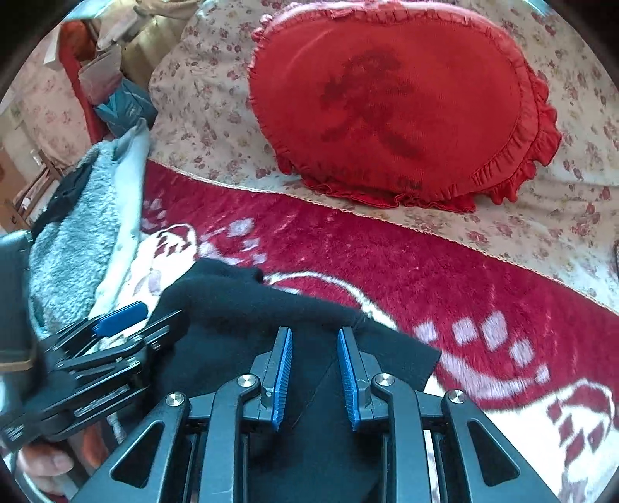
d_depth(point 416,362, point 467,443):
7.2 cm
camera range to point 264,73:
22.8 cm
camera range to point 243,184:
42.4 cm
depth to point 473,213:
25.4 cm
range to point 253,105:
27.3 cm
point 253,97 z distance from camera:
26.4 cm
